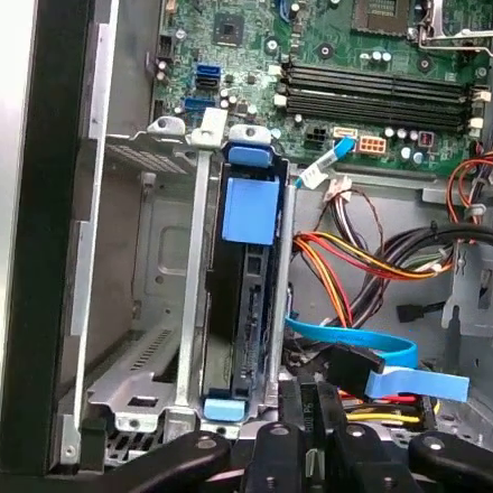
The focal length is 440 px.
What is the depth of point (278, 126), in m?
0.322
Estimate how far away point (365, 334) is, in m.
0.224
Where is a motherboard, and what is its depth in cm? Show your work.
Pixel: (299, 44)
Edge pixels: (157, 64), (489, 64)
Apparent size = 489 − 157 = 332 px
Actual size ≈ 24.2 cm
Distance = focal length × actual size ÷ apparent size = 440 × 24.2 ÷ 332 = 32.1 cm
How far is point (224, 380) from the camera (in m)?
0.188
